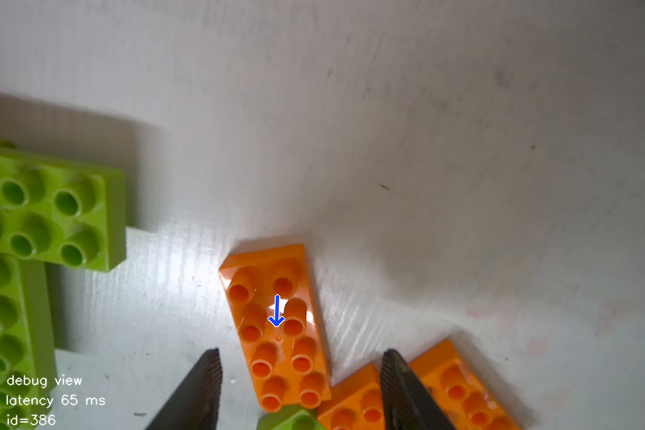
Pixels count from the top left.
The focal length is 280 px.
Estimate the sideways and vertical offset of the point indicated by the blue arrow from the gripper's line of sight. Left by 9 mm, up by 2 mm.
